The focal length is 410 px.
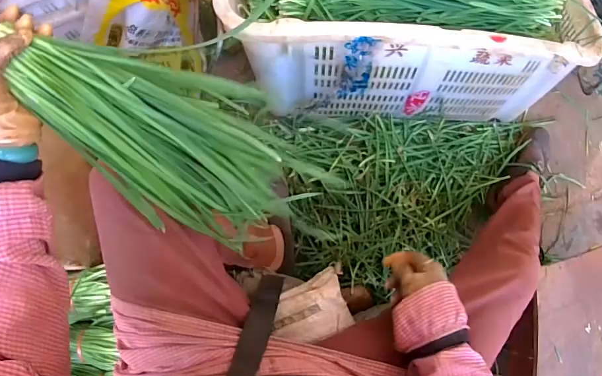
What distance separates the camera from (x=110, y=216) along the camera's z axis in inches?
16.79

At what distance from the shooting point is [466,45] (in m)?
0.534

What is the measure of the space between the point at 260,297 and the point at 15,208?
0.334 meters

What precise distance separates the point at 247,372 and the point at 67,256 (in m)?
0.425

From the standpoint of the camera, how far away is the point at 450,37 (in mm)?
522

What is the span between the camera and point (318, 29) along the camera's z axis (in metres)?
0.518

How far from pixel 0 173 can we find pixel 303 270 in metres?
0.625

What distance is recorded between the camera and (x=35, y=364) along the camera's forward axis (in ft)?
0.827

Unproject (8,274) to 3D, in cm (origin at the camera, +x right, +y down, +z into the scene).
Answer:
(-22.3, 7.1, 25.0)

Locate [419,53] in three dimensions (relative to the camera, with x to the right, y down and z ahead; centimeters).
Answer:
(19.2, -20.0, 58.6)

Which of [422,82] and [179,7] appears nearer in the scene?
[422,82]

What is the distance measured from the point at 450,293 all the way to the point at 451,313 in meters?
0.025

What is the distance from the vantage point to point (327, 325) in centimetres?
51.8

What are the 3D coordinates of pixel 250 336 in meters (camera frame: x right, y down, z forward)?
(-0.050, 0.166, 0.429)

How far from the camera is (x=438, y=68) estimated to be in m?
0.626

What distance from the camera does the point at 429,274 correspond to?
0.465 metres

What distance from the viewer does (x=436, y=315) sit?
0.412m

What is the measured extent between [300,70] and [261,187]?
1.031 ft

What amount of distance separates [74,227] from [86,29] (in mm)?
360
